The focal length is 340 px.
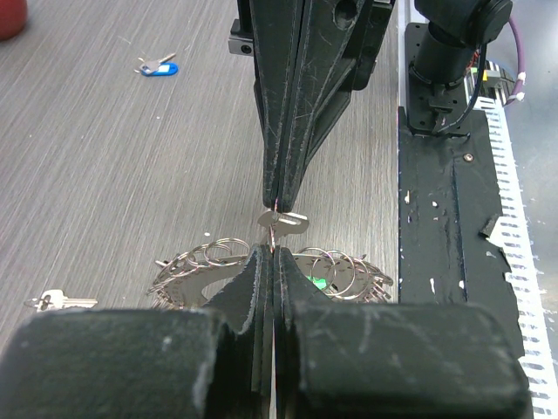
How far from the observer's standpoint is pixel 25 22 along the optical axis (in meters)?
0.490

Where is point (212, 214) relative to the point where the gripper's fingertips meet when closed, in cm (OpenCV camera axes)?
(-6.6, -1.5, 20.3)

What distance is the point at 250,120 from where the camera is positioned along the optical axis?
411 mm

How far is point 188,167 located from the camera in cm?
38.0

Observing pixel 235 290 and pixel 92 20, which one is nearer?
pixel 235 290

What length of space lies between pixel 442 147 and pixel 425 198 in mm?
74

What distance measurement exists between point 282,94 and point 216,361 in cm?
11.4

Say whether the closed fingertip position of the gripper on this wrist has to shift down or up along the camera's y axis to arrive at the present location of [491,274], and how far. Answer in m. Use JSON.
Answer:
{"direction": "down", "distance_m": 0.041}

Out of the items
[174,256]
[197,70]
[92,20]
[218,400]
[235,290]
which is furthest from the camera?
[92,20]

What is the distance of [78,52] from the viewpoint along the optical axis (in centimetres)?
47.1

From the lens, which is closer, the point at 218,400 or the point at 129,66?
the point at 218,400

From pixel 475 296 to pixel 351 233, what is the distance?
0.407ft

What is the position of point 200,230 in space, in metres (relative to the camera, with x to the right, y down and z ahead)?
(-0.079, 0.019, 0.344)

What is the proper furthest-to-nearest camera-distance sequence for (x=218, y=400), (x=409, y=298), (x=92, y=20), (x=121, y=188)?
(x=92, y=20)
(x=121, y=188)
(x=409, y=298)
(x=218, y=400)

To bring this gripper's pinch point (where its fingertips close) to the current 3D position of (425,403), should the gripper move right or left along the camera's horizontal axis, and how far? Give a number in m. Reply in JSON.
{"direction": "right", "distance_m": 0.016}

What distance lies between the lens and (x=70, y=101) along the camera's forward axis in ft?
1.404

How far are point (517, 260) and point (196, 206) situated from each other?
0.320 metres

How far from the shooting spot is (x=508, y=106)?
0.416 metres

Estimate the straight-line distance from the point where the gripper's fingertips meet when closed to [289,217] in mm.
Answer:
18

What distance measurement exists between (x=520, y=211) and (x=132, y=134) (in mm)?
434

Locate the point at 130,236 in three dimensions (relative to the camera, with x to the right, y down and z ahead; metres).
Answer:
(-0.149, 0.026, 0.341)

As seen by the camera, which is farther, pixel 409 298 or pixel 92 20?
pixel 92 20

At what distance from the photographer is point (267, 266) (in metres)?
0.116

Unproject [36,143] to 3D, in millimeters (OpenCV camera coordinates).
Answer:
(-286, -79, 397)

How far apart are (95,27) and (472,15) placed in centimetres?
49.3

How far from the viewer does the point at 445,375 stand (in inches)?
1.20

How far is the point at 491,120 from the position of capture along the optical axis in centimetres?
40.6
